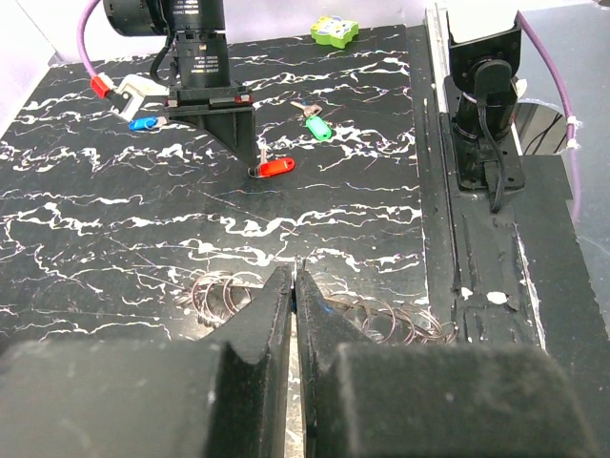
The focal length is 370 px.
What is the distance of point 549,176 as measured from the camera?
1.382 ft

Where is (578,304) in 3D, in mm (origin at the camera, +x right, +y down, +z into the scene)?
(263, 68, 346)

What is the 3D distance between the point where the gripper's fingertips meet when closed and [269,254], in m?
0.287

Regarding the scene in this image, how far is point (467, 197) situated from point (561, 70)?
25.7cm

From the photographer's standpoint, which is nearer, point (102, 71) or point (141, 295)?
point (141, 295)

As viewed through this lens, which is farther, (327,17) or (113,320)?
(327,17)

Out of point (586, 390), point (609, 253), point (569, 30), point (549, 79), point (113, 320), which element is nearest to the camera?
point (586, 390)

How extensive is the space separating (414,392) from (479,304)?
380mm

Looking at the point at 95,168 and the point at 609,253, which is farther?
the point at 95,168

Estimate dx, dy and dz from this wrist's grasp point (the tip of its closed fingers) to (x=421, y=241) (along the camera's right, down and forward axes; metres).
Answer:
(0.137, -0.007, 0.259)

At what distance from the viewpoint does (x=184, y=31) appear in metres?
0.380

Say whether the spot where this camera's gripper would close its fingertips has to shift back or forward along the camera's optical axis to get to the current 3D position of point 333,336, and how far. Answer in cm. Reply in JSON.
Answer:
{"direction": "back", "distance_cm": 6.9}

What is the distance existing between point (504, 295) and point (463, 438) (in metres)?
0.389

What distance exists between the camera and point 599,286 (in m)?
0.351

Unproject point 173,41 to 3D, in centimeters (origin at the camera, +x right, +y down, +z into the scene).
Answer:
(-13.4, -20.6, 40.1)

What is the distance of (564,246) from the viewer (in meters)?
0.376

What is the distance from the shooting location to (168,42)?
1.321 feet

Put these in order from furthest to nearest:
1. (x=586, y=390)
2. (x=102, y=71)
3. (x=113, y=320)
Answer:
(x=102, y=71) → (x=113, y=320) → (x=586, y=390)

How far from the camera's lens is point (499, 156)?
0.429 metres

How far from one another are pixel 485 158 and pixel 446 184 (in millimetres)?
53

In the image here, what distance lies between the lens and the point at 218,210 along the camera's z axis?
1.581 feet

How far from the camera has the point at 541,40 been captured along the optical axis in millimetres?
540

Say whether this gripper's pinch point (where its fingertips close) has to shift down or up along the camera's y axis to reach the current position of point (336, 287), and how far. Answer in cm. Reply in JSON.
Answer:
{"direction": "down", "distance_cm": 4.1}

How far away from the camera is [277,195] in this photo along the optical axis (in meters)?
0.477

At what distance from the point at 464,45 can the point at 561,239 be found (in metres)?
0.220

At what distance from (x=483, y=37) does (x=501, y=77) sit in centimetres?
4.4

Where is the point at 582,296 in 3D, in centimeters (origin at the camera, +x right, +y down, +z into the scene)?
(27.0, 6.1, 34.9)
